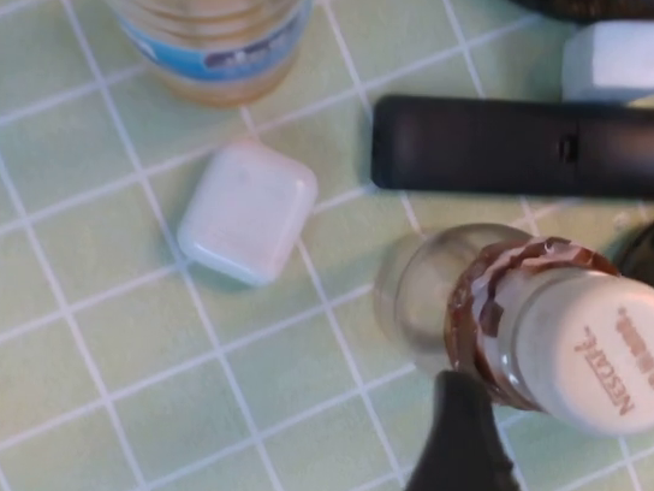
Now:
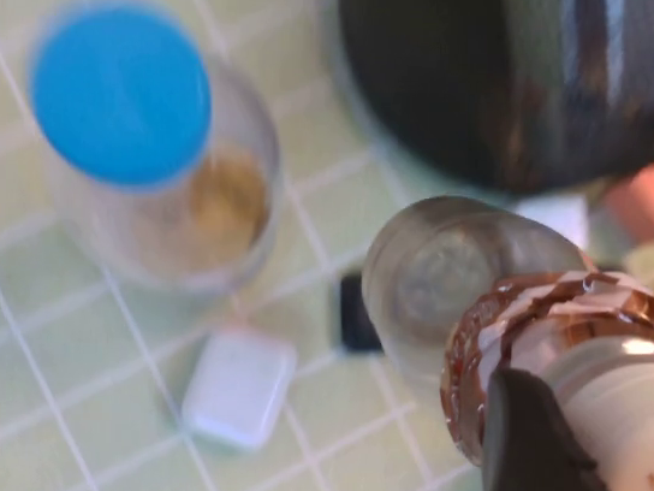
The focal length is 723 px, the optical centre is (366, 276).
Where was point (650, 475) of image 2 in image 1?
moved
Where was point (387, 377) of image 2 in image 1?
[419, 222]
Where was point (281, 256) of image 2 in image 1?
[306, 67]
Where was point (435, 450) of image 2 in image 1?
hidden
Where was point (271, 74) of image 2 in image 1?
out of view
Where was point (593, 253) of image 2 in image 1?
out of view
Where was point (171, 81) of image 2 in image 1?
out of view
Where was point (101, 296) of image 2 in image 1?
[88, 93]
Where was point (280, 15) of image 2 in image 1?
out of view
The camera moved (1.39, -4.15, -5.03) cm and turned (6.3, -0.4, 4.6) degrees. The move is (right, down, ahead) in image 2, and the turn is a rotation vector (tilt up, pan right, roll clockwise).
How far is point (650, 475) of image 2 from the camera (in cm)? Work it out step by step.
Same point in image 1: it moved, so can't triangulate
Depth by eye ~ 9.4 cm
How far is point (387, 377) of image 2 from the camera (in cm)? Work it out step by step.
Same point in image 1: (419, 222)
Lens distortion: small
Without the rotation = (419, 222) rotated by (-6.3, 0.4, -4.6) degrees = (423, 297)
Disparity in y = 297 - 377 = -80 px
Pixels from centre = 297 - 276 = 21 px
Depth = (focal length * move down - pixels from centre * move ahead) / disparity = (723 * (-4.15) - 21 * (-5.03)) / (-80) = (-3000.45 - (-105.63)) / (-80) = -2894.82 / (-80) = 36.2 cm
